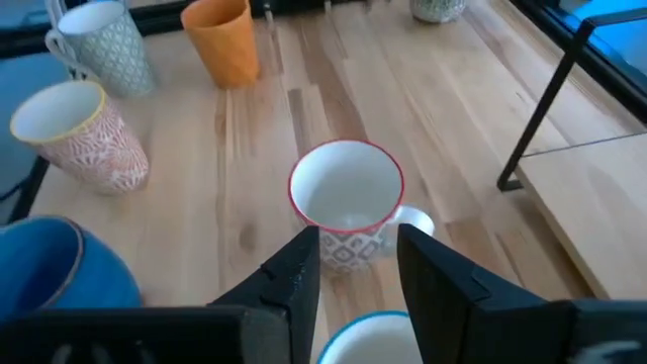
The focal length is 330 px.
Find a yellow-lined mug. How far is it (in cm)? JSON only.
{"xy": [79, 112], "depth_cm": 33.6}
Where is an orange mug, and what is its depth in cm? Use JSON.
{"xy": [229, 49], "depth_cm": 42.7}
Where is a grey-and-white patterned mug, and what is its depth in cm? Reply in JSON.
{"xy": [95, 28], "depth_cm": 41.9}
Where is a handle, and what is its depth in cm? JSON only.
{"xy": [55, 40], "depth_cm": 42.3}
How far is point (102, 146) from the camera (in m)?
0.322
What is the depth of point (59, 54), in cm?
42.8
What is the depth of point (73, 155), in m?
0.310
